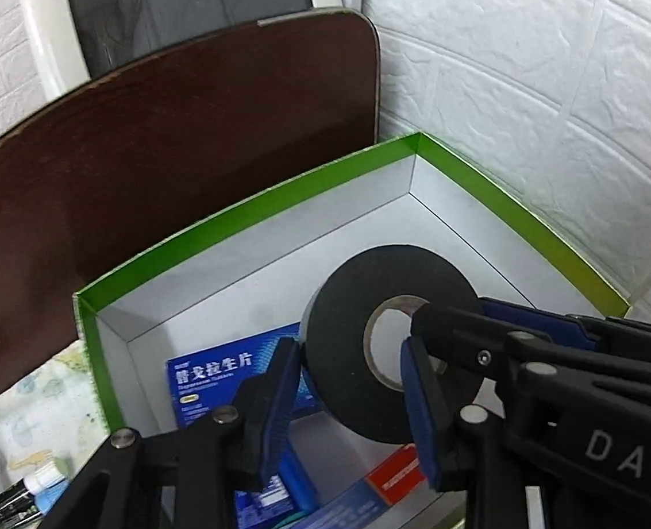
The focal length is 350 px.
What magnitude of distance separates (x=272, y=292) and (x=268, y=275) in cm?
1.5

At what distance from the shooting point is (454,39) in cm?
18.8

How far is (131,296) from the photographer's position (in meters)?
0.20

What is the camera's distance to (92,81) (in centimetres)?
12.7

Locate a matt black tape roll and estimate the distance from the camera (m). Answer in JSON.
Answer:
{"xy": [389, 338], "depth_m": 0.227}

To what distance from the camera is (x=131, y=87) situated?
0.14 meters

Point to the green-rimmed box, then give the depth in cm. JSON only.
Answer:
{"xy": [516, 204], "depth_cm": 20.8}

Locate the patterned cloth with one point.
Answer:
[34,417]

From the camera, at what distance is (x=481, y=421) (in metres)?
0.07

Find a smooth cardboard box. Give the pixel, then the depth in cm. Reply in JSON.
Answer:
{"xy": [251, 217], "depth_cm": 22.3}

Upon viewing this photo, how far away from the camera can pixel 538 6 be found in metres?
0.13

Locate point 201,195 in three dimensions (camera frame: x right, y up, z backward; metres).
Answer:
(-0.079, 0.043, -0.212)

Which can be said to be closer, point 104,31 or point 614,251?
point 104,31

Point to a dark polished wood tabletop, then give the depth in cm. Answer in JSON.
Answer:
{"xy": [124, 159], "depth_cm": 16.4}

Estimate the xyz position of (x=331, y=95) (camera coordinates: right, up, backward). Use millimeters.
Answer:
(2, 115, -221)

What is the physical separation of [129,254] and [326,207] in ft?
0.47

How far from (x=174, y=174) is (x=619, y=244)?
0.904 ft

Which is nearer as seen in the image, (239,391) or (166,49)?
(239,391)

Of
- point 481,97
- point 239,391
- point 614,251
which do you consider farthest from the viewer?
point 481,97

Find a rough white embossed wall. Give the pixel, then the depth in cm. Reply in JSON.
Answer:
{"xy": [557, 56], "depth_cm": 13.9}

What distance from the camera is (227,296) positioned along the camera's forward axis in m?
0.25

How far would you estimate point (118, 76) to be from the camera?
0.435ft

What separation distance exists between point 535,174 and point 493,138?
0.04 metres
